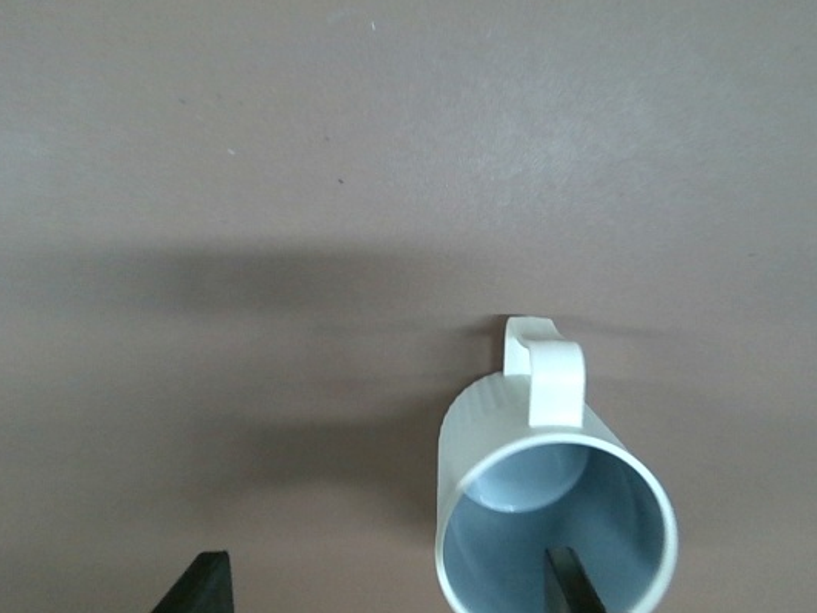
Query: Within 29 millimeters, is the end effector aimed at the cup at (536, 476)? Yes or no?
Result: no
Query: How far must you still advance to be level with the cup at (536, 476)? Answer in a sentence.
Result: The forward offset of the cup at (536, 476) from the gripper's fingertips along the tool axis is 4.6 inches.
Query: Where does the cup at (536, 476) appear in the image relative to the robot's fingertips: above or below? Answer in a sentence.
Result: The cup at (536, 476) appears above the robot's fingertips in the image.
